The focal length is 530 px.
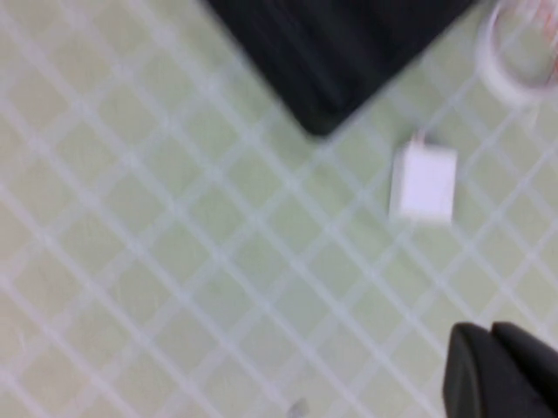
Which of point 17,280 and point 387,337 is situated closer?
point 17,280

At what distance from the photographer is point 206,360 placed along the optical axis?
15.52 inches

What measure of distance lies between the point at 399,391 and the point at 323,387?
2.57 inches

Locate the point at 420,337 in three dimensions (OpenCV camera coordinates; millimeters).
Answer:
(118, 97, 439)

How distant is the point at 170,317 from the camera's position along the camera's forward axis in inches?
15.41

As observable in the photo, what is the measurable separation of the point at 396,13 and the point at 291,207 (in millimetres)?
181

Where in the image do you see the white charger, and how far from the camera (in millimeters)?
(424,185), 424 millimeters

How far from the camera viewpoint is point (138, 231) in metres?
0.392

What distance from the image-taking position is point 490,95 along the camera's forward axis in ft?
1.573

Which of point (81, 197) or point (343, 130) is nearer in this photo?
point (81, 197)

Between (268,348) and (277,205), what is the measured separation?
112mm

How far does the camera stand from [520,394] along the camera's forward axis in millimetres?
87

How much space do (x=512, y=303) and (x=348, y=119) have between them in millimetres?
218

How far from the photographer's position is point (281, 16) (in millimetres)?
401

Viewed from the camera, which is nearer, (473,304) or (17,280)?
(17,280)

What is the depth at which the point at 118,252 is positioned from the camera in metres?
0.387

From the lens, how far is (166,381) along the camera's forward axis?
1.266 feet

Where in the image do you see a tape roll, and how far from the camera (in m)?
[514, 52], 0.491 m

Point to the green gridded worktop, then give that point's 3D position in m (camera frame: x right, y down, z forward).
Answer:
(174,260), at (-0.077, 0.030, 0.397)

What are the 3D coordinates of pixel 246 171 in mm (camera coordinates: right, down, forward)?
(-24, -39, 417)
